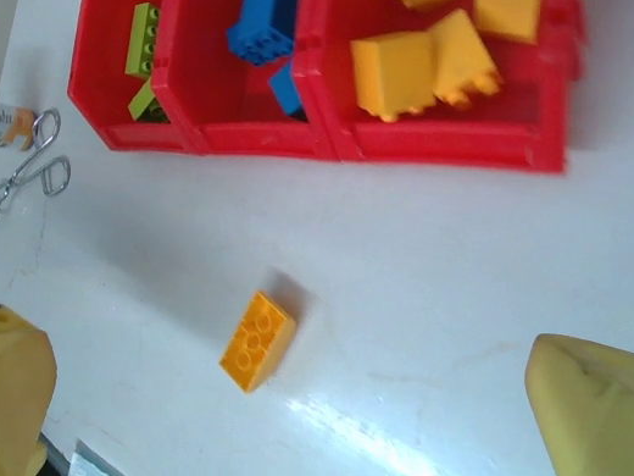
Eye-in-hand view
From the tips of the fingers, how far is it to the blue brick near (x=282, y=83)? A rough figure will do. Use a full sentence.
The gap between the jaw tips and the blue brick near (x=282, y=83) is about 25 cm.
